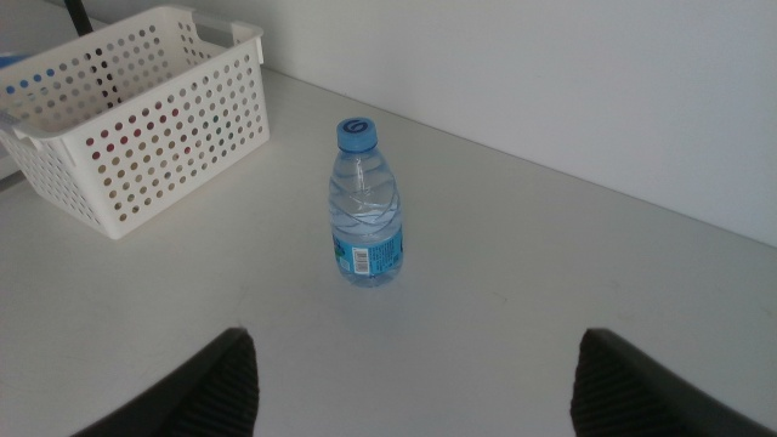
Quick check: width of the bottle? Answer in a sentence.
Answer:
A grasp on the bottle requires a jaw opening of about 6.3 centimetres.
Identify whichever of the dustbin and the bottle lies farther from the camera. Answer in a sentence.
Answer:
Of the pair the dustbin and the bottle, the one farther out is the dustbin.
